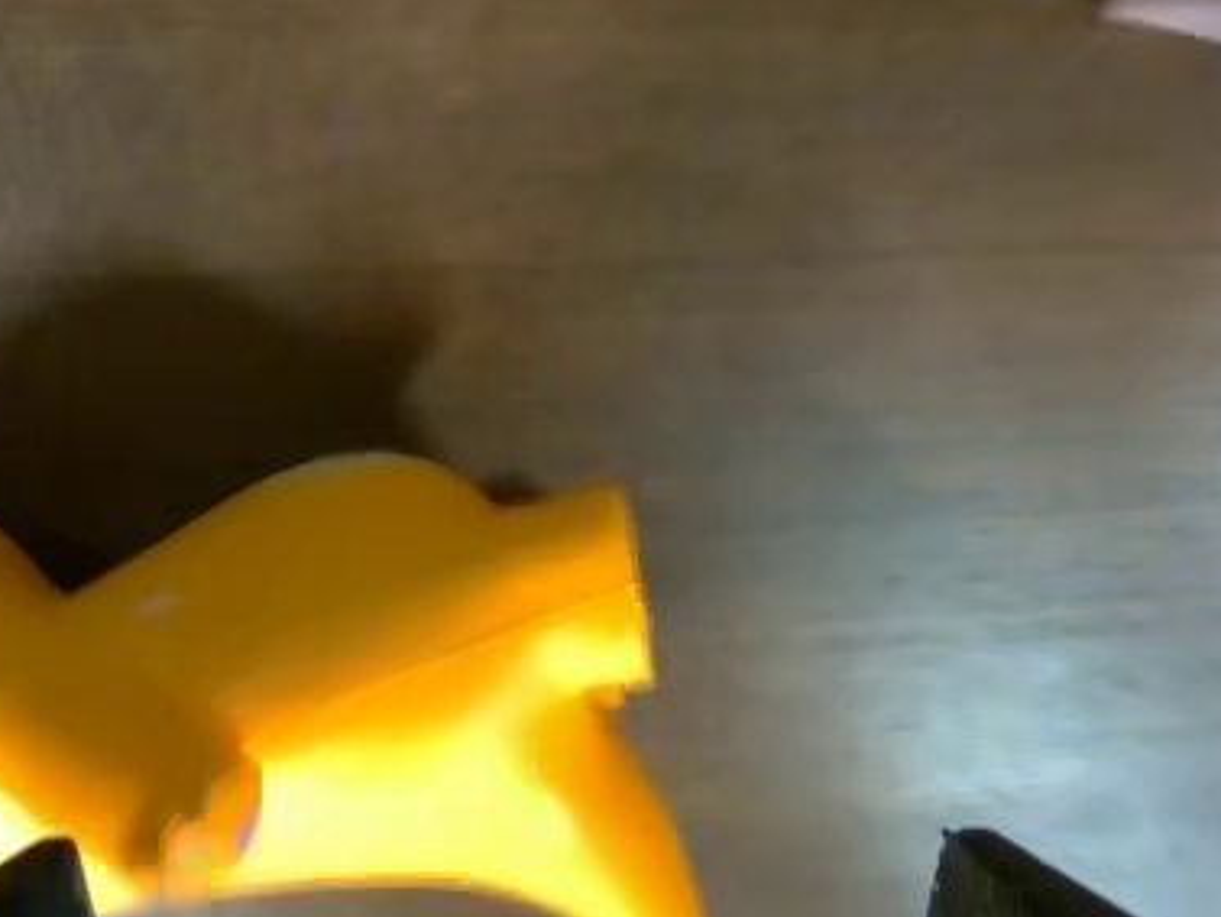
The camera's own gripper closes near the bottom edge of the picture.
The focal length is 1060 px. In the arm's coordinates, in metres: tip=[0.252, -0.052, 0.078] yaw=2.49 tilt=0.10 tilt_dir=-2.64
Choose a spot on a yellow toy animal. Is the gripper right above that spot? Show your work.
Yellow toy animal: at (302, 711)
Where the gripper would land: (509, 696)
Error right in the picture ≈ -0.024 m
Error up in the picture ≈ 0.000 m
Picture right, in the arm's axes = (cos(yaw), sin(yaw)) = (cos(2.49), sin(2.49)) = (-0.795, 0.606)
Picture up, in the arm's axes = (-sin(yaw), cos(yaw)) = (-0.606, -0.795)
Move = error right * picture right + error up * picture up = -0.024 * (-0.795, 0.606) + 0.000 * (-0.606, -0.795) = (0.019, -0.015) m
New position = tip + move = (0.252, -0.052) + (0.019, -0.015) = (0.271, -0.067) m
Length of the move = sqrt(0.019^2 + (-0.015)^2) = 0.024 m
Lined up (within 0.02 m)? 0.024 >= 0.02, so no
